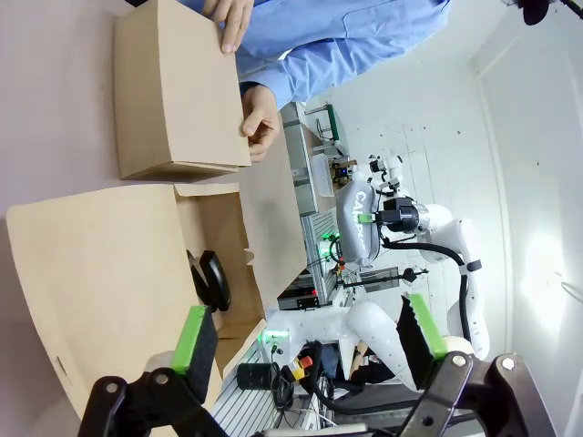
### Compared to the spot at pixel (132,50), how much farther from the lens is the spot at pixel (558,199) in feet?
5.3

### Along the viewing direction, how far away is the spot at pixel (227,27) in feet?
1.6

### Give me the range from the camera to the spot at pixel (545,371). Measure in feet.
7.4

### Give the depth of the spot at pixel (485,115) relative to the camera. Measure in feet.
9.8

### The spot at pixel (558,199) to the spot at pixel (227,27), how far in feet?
8.7

